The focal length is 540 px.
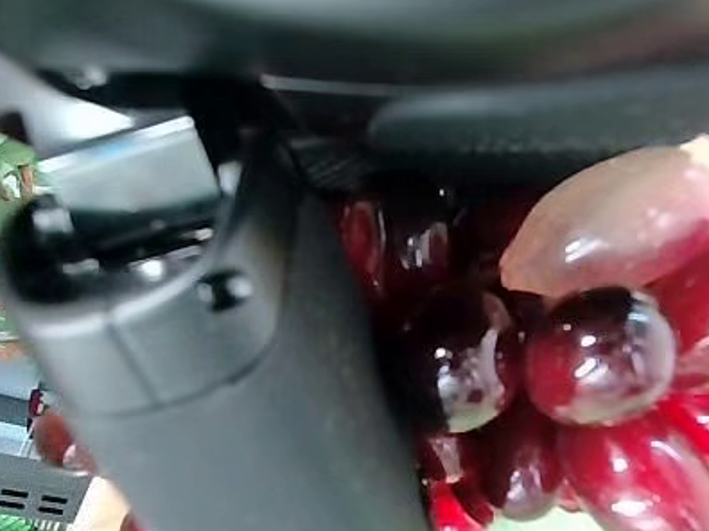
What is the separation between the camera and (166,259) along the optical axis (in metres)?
0.051

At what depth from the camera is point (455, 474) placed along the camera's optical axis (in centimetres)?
8.6

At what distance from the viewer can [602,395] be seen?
0.069m

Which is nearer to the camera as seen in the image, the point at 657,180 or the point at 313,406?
the point at 313,406

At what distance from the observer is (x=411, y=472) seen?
7.1 centimetres

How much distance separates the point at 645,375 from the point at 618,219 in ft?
0.076

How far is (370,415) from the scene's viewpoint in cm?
6.3

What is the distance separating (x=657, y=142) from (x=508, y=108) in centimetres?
2.2

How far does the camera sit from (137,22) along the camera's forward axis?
0.163 ft

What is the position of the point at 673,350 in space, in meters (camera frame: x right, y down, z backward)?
(0.045, 0.012, -0.072)

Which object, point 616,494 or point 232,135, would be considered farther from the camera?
point 616,494

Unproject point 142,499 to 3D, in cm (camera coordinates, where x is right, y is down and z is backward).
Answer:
(-2.2, 2.5, -5.6)

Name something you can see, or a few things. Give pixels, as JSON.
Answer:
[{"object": "red grapes", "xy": [623, 383]}]

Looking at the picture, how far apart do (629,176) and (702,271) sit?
0.065 feet

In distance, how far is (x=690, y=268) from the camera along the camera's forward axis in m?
0.080

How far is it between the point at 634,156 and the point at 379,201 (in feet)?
0.121

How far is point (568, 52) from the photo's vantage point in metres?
0.049

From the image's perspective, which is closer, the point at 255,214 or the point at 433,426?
the point at 255,214
